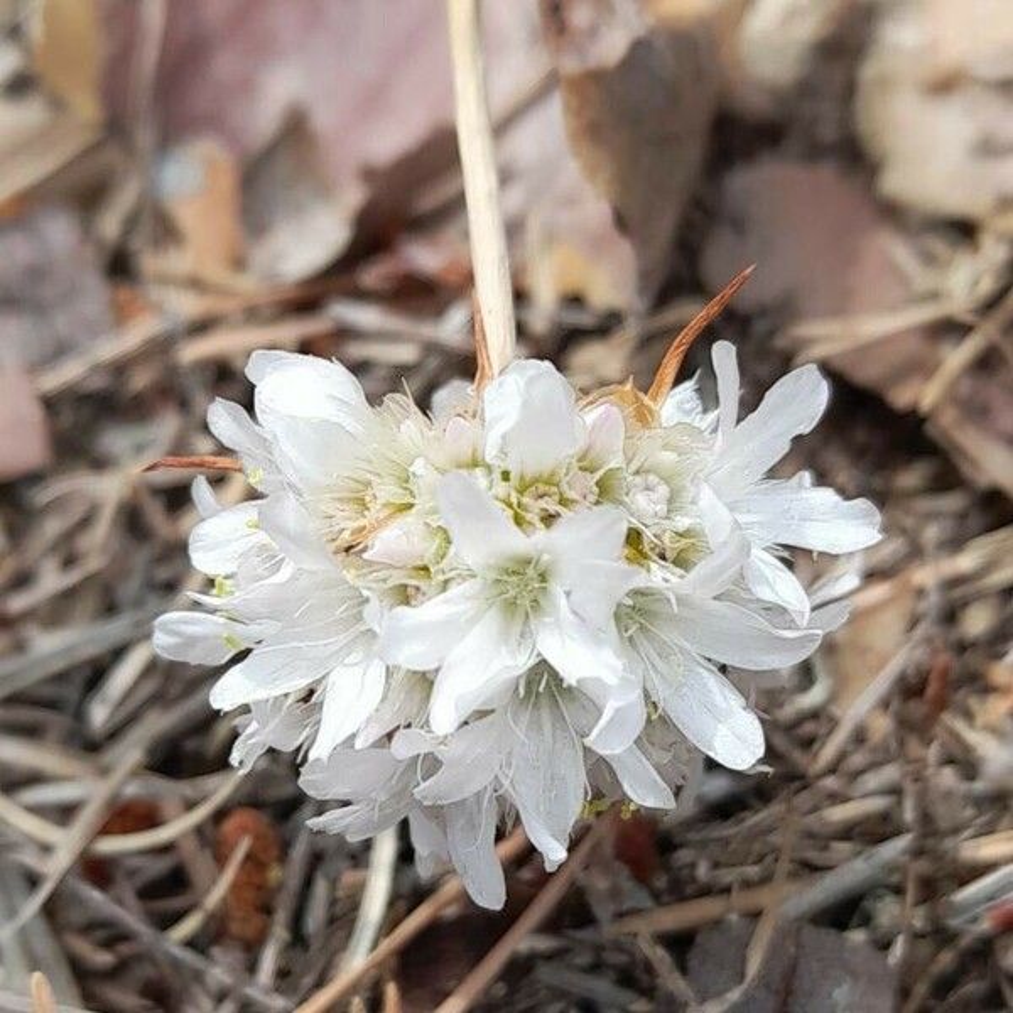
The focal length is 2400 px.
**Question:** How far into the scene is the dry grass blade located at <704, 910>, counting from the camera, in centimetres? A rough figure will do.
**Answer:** Depth: 10 centimetres.

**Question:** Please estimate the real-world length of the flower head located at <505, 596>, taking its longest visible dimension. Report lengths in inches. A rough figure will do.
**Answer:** Around 1 inch, longest side.

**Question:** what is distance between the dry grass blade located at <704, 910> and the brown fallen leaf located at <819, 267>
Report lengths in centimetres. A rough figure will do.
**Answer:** I'd say 3 centimetres.

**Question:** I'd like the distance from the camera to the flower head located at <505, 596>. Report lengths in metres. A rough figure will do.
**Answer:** Close to 0.09 metres.

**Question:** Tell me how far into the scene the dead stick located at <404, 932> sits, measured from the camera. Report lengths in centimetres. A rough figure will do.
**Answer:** The depth is 10 centimetres.

